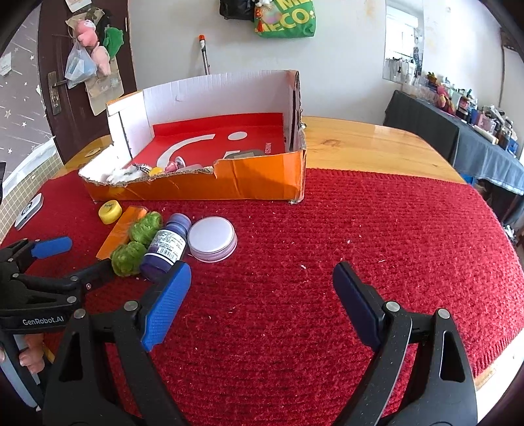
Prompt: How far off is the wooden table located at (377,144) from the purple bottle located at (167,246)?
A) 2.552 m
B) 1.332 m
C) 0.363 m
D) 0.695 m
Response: C

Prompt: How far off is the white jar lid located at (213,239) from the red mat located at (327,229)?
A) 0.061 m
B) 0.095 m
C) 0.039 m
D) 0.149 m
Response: B

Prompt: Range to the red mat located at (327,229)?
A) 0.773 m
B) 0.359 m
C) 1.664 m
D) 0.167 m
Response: D

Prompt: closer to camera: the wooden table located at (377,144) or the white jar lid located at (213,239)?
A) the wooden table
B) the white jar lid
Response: B

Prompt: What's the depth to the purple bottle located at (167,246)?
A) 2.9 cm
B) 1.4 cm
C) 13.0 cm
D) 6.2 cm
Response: C

